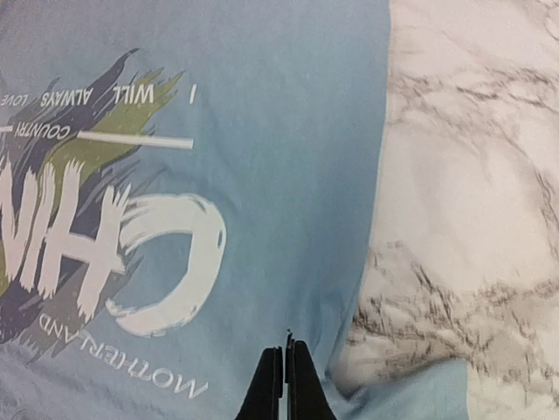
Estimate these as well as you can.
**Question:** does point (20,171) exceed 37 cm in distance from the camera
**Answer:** no

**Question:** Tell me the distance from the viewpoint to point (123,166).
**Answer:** 17.7 cm

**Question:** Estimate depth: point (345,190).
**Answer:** 15.7 cm

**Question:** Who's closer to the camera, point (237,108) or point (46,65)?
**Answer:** point (237,108)

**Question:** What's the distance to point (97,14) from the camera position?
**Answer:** 19.3 cm

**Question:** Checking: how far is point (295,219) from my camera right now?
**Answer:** 16.0 cm

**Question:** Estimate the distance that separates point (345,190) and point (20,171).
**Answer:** 26.0 cm

